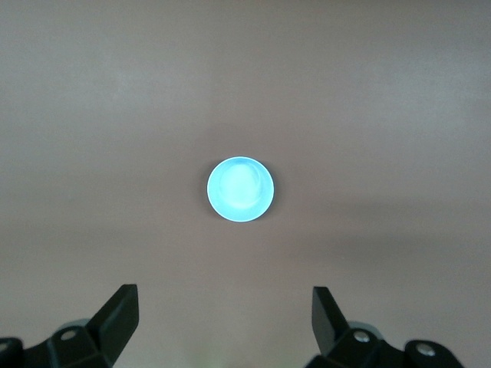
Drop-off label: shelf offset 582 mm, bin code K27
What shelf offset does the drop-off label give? The label gives a shelf offset of 582 mm.
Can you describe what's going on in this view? A round, light blue object that looks like a small bowl sits alone on a plain greyish surface. The two black fingers of your gripper reach in from the bottom corners, with nothing between them.
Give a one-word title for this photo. Solitude
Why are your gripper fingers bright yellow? Your gripper fingers are black, not bright yellow.
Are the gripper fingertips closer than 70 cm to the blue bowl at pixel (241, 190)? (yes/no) yes
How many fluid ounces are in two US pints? 32 US fluid ounces
